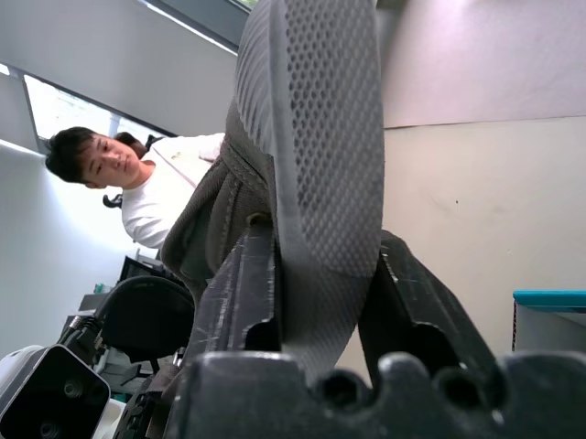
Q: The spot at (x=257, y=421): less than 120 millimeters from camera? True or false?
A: True
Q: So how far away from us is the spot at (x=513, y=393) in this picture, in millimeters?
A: 52 millimeters
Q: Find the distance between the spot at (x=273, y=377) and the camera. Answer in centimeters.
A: 5.4 centimeters
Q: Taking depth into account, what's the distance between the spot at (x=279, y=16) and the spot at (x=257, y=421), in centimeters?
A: 6.3 centimeters
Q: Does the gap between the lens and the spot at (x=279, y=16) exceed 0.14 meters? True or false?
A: False
